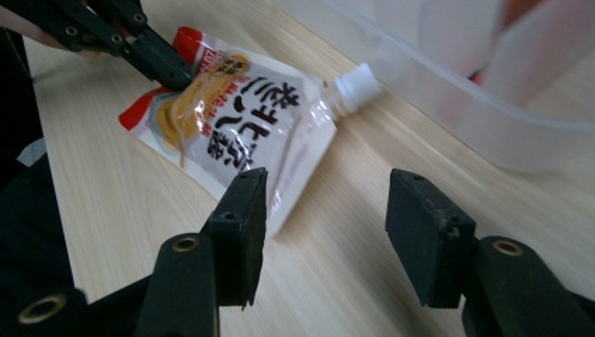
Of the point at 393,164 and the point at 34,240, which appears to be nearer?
the point at 393,164

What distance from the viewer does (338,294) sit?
0.435ft

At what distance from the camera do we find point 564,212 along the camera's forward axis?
4.61 inches

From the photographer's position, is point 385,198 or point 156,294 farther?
point 385,198

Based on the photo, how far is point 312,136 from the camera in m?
0.160

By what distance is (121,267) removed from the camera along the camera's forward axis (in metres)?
0.179

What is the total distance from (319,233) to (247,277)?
0.252ft

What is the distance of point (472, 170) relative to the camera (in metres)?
0.134

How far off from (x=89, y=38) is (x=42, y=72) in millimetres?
195

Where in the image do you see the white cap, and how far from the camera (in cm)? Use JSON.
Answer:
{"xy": [357, 79], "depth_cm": 15.4}

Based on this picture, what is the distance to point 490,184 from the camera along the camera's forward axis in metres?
0.130

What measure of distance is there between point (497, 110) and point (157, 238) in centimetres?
17.7

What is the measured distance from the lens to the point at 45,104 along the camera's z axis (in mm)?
292

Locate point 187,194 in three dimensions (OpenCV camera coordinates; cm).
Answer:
(-6.7, 1.6, 18.5)

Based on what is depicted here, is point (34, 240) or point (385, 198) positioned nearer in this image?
point (385, 198)

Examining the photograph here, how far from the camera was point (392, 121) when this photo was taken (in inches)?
6.21

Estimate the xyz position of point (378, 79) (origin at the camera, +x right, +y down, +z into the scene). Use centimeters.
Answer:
(4.5, -4.9, 16.8)
